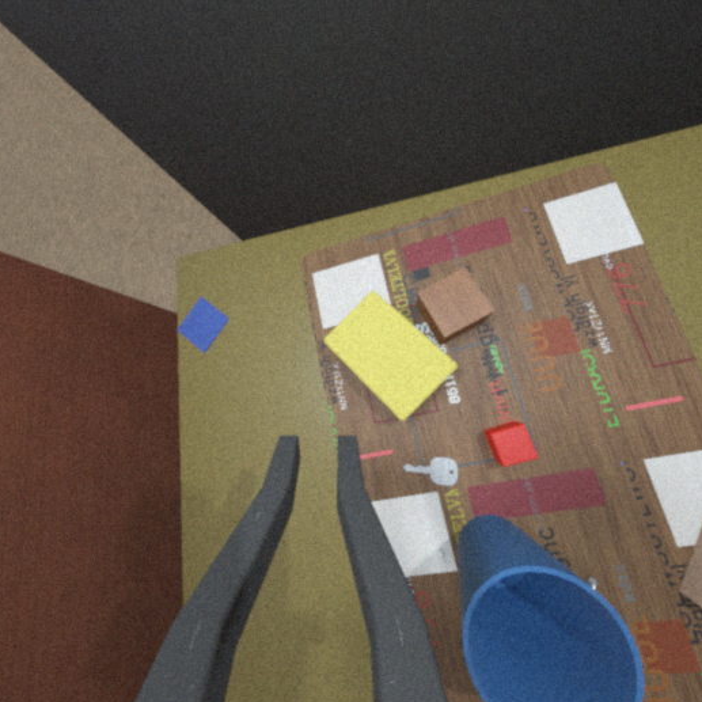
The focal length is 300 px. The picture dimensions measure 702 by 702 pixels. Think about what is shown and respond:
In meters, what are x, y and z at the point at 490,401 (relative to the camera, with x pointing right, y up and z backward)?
(0.139, -0.049, -0.295)

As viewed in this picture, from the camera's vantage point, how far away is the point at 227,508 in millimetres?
336

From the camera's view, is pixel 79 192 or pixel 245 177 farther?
pixel 79 192

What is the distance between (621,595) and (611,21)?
56.2cm

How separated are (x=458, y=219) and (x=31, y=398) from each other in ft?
1.83

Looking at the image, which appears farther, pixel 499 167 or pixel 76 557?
pixel 499 167

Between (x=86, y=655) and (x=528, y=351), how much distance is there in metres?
0.65

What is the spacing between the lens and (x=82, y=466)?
41.1 cm

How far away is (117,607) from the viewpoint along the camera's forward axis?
0.43 m

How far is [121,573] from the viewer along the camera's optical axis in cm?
44.1

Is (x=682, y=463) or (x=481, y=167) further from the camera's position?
(x=481, y=167)

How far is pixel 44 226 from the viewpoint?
145.1cm

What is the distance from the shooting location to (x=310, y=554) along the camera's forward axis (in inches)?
12.21

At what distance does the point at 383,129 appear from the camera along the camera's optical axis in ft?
1.32

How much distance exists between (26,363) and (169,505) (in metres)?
0.32

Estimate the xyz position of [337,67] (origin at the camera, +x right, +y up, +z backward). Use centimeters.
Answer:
(-1.4, 31.2, -32.0)

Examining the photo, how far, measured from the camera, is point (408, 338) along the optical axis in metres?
0.28

